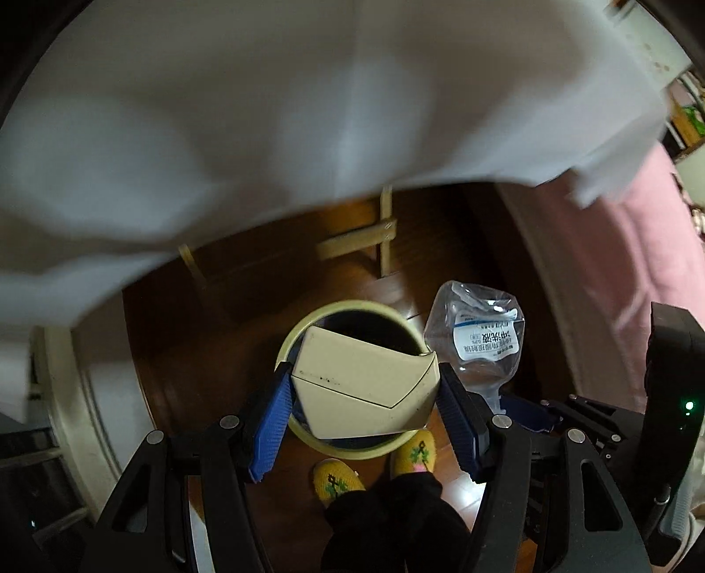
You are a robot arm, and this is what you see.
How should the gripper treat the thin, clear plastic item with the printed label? Grip it lightly, since thin plastic crumples easily.
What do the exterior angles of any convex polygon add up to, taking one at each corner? They always add up to 360 degrees.
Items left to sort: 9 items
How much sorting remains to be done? 9 items
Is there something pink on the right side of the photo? Yes, there is pink fabric on the right side.
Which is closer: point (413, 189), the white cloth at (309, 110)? Out of point (413, 189) and the white cloth at (309, 110), closest to the camera is the white cloth at (309, 110).
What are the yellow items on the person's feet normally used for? Keeping feet warm and protected
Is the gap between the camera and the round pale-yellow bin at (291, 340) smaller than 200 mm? Nope.
